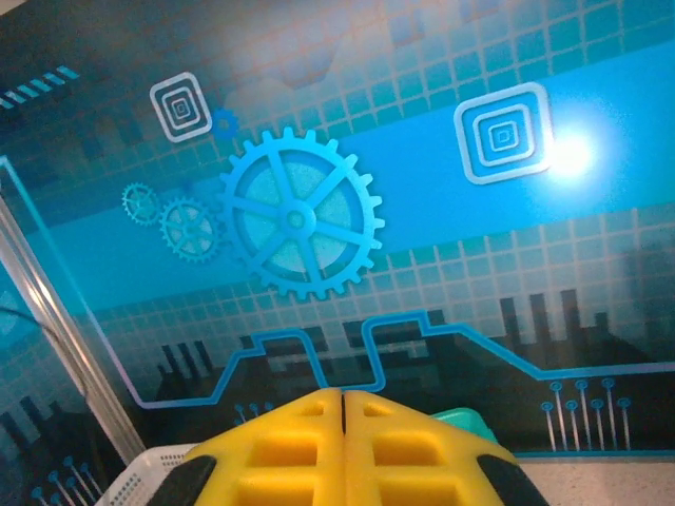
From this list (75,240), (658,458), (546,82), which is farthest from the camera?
(75,240)

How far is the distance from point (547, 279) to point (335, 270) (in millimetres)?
323

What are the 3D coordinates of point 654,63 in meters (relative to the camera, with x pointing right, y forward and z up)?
(0.363, 0.470, 0.223)

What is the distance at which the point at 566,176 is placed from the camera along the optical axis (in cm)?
54.2

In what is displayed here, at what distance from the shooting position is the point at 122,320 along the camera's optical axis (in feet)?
2.824

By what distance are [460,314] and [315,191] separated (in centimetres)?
30.1

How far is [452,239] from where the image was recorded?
61.6 centimetres

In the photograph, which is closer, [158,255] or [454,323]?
[454,323]

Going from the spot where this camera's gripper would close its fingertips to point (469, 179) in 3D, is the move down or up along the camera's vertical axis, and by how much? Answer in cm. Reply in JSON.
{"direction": "up", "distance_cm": 14.3}

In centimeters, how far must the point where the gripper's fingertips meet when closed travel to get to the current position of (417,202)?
54.1

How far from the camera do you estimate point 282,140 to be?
0.627 m

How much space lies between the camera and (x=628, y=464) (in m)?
0.637

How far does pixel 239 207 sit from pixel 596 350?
23.77 inches

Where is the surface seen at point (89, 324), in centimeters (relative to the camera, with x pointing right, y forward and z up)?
(-54.4, 89.1, -14.6)

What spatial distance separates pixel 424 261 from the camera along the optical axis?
25.25 inches

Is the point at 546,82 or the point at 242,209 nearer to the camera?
the point at 546,82

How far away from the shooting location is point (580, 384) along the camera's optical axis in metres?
0.649

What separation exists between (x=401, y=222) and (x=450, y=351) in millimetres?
237

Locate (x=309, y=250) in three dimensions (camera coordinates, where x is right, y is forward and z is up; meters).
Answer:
(-0.049, 0.687, 0.012)

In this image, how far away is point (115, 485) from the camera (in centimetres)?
78.2

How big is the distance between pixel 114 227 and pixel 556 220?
751 millimetres

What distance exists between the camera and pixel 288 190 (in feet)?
2.155

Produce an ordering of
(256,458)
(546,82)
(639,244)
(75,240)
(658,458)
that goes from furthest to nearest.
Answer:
(75,240), (658,458), (639,244), (546,82), (256,458)

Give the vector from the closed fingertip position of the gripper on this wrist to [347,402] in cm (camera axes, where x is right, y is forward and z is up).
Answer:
(0.0, -1.0, 0.6)

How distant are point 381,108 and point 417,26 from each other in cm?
10.8

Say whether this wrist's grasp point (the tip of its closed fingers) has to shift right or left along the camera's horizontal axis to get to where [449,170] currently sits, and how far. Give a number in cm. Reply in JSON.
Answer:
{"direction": "right", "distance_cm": 15.4}

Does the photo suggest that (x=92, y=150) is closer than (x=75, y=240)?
Yes
